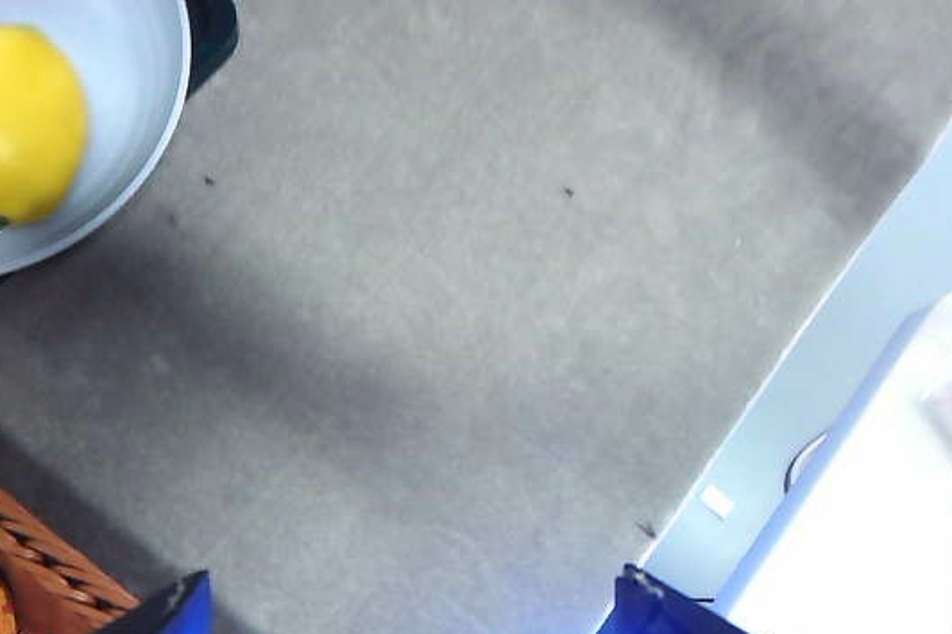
Seen from the camera, would moving leftward make the gripper's sideways miss of the lemon @ (2, 120) worse?
Answer:
No
After spinning the image a full circle, would the plate @ (136, 108) lie right or left of centre?
Answer:
Left
